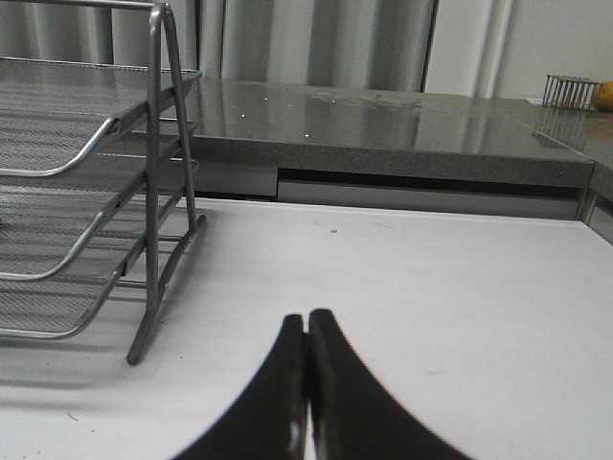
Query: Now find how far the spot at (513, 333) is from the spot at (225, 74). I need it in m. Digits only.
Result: 1.004
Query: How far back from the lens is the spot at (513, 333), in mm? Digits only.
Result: 452
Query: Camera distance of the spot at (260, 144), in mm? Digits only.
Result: 672
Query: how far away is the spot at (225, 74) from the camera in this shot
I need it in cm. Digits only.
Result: 123.4
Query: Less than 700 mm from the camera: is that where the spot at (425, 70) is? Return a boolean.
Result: false
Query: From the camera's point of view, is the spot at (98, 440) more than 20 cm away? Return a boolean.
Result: true
